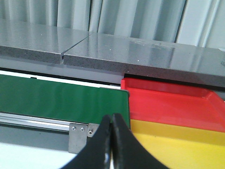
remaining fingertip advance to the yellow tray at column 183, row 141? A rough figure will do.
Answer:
In the pointing direction, the distance still to close between the jaws and the yellow tray at column 183, row 141 is 22 centimetres.
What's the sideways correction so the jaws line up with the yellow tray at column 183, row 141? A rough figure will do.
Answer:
In the left-right direction, the yellow tray at column 183, row 141 is displaced from the claw by 16 centimetres to the right.
